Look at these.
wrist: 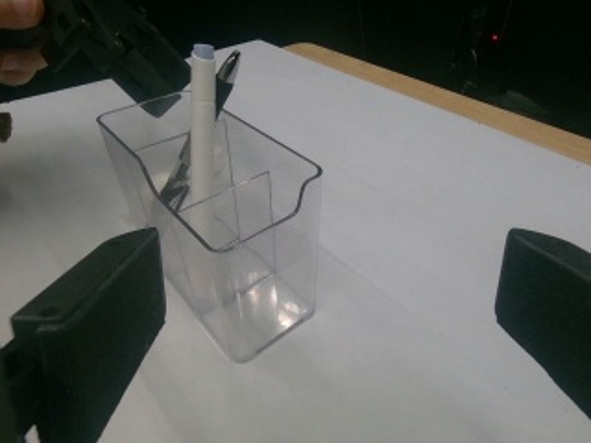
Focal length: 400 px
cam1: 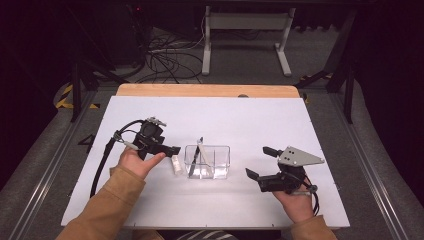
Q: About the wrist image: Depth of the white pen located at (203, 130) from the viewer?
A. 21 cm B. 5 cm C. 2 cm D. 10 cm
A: A
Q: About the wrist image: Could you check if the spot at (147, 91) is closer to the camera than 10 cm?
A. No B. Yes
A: A
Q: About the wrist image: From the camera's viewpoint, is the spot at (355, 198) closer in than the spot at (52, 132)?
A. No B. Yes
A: B
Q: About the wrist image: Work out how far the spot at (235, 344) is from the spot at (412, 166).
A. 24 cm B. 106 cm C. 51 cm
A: A
